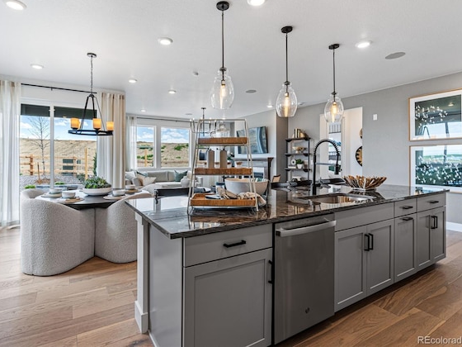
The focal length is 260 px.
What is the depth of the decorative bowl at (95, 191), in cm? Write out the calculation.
Edge pixels: (82, 191), (111, 190)
Actual span ~ 38.3 cm
Span in pixels = sqrt((111 - 82)**2 + (191 - 190)**2) = 29 px
Depth = focal length * actual span / span in pixels = 260 * 38.3 / 29 = 343.4 cm
